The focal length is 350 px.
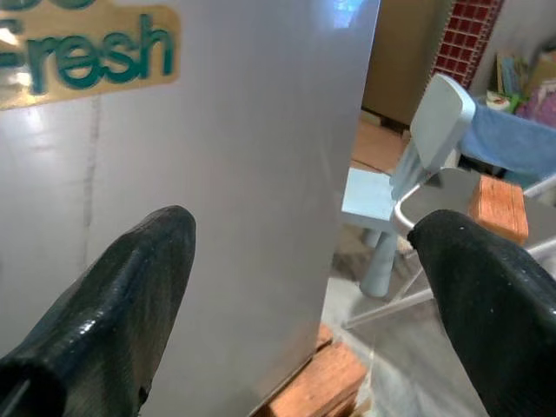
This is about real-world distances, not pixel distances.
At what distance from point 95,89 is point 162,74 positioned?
1.73 inches

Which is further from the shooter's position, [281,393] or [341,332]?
[341,332]

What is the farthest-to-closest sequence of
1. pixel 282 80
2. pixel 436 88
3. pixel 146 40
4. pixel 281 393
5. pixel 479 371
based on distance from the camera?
pixel 436 88 > pixel 281 393 > pixel 282 80 > pixel 146 40 > pixel 479 371

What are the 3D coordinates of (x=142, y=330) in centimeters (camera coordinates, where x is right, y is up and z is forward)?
(-2.6, -2.4, 6.8)

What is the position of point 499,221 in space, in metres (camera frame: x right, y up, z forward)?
(0.455, -0.035, 0.723)

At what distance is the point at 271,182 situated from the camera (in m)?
0.365

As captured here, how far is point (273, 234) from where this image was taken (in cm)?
41.2

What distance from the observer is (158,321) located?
0.251ft

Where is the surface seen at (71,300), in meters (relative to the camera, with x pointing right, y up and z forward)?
(-0.036, -0.016, 0.060)

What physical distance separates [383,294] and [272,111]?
3.006ft

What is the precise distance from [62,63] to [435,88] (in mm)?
1006

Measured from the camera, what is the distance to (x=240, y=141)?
308 mm

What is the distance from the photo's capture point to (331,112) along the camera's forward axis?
1.268 feet

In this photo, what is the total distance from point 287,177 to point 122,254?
1.043 feet

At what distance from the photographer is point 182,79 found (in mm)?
241

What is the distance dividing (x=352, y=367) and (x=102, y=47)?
73.8cm

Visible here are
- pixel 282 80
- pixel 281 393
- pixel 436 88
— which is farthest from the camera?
pixel 436 88

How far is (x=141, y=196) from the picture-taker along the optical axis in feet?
0.858

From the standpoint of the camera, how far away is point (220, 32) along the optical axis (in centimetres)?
24.6

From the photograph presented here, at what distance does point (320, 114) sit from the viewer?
372mm

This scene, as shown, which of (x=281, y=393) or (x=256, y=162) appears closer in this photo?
(x=256, y=162)

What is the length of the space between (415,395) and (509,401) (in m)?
0.972

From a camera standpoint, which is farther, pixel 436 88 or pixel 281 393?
pixel 436 88
